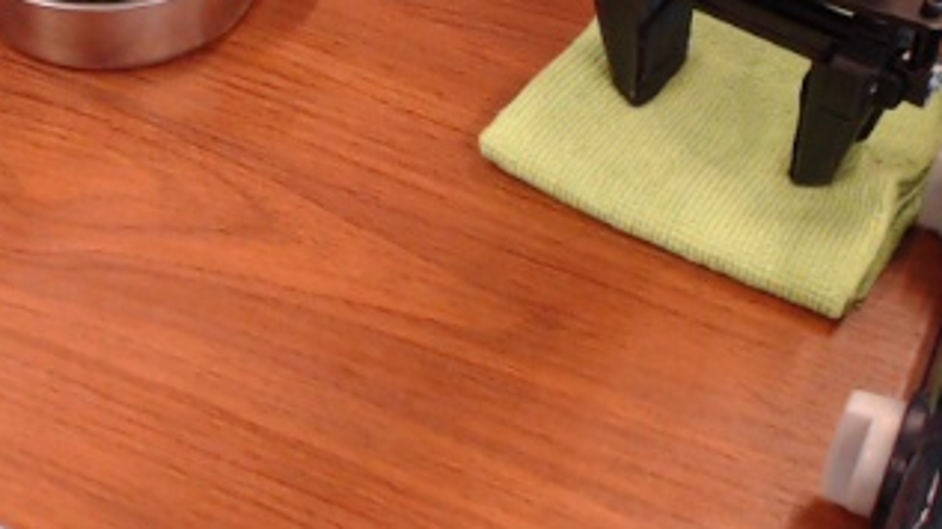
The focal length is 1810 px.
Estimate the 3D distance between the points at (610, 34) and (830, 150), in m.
0.067
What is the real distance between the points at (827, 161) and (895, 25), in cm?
4.3
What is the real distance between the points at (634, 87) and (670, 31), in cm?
1.8
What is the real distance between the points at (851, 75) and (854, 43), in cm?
0.9
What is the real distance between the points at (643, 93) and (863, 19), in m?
0.071
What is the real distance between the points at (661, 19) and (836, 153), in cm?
6.1
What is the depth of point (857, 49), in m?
0.440
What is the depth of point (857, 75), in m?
0.438
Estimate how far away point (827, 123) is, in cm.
45.5
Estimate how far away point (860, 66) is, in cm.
43.7
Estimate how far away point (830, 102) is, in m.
0.449
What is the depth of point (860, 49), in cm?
44.0
